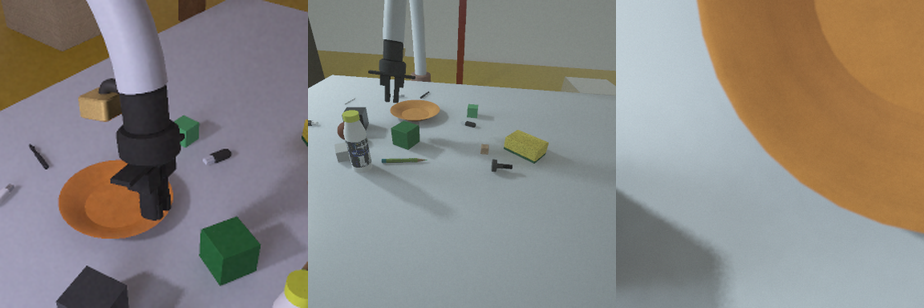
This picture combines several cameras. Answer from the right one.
**In this picture, how far from the camera is the plate seen at x=899, y=53, in millimetres? Answer in JSON.**
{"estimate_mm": 179}

**Checking: how far is the surface at x=725, y=68 from my camera right now, in millimetres? Answer in JSON.**
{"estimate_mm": 168}

**In this image, is the surface at x=786, y=214 over 300 millimeters away from the camera? Answer in JSON.**
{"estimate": false}

**Work out how far the surface at x=691, y=139 is from the camera's viewpoint. Answer in millimetres. Answer in JSON.**
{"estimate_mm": 192}

**Find the depth of the surface at x=874, y=171. Answer in millimetres. Answer in JSON.**
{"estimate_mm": 174}

**Tell me how far it is between the plate seen at x=899, y=53 and the surface at x=786, y=214. Answer in millimetres. Answer in JSON.**
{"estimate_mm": 65}

**Give me the depth of the surface at x=892, y=292. Answer in millimetres. Answer in JSON.**
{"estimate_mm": 194}

**What's the distance to the surface at x=781, y=87 from the camera position, in millimetres? Answer in JSON.**
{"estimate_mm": 173}

